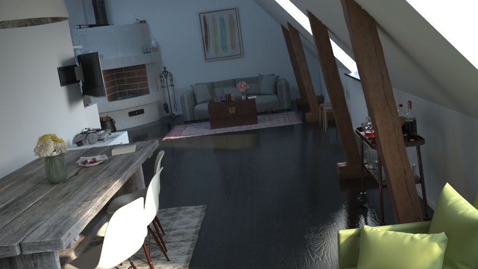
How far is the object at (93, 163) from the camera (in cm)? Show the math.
Edges: (78, 164), (104, 160)
Physical span ≈ 21.2 cm
Apparent span = sqrt((104 - 78)^2 + (164 - 160)^2) = 26 px
Focal length ≈ 480 px
Distance from the camera = focal length * physical span / apparent span = 480 * 21.2 / 26 = 391.4 cm
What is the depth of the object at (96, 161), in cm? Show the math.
Edges: (88, 164), (108, 159)
Physical span ≈ 16.7 cm
Apparent span = sqrt((108 - 88)^2 + (164 - 159)^2) = 21 px
Distance from the camera = focal length * physical span / apparent span = 480 * 16.7 / 21 = 381.7 cm
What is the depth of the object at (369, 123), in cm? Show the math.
Edges: (367, 111), (374, 137)
Physical span ≈ 22.0 cm
Apparent span = sqrt((374 - 367)^2 + (137 - 111)^2) = 27 px
Distance from the camera = focal length * physical span / apparent span = 480 * 22.0 / 27 = 391.1 cm
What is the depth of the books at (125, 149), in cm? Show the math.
Edges: (111, 151), (136, 147)
Physical span ≈ 22.5 cm
Apparent span = sqrt((136 - 111)^2 + (151 - 147)^2) = 25 px
Distance from the camera = focal length * physical span / apparent span = 480 * 22.5 / 25 = 432.0 cm
